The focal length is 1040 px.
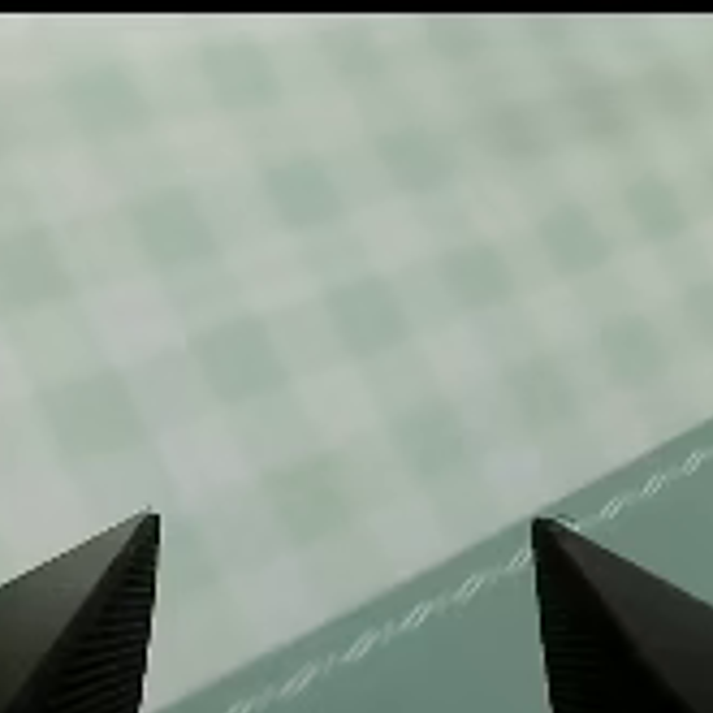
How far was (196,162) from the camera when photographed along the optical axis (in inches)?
21.37

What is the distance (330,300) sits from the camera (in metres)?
0.546

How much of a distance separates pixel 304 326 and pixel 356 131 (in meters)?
0.132

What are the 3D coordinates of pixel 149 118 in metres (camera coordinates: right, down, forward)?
(-0.107, -0.123, 0.540)

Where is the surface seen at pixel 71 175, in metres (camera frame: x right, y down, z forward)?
(-0.139, -0.088, 0.508)

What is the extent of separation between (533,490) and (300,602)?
150 mm

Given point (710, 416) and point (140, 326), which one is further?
point (710, 416)

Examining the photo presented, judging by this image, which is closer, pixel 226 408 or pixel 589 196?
pixel 226 408

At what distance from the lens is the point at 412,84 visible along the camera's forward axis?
0.631m

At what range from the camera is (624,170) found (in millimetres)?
682

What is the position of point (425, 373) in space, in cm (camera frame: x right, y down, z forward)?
(3.7, 0.9, 55.5)

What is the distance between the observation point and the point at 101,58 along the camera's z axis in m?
0.542

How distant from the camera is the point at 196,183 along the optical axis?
53.8cm

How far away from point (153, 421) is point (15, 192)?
0.127m

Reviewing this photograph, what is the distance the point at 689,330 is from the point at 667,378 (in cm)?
4.2

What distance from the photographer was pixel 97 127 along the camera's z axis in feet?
1.720

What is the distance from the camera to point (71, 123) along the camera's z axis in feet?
1.702

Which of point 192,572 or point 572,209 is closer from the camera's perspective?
point 192,572

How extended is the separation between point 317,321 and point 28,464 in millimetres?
164

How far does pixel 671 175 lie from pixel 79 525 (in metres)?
0.460

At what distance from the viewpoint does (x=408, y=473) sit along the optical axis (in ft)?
1.733
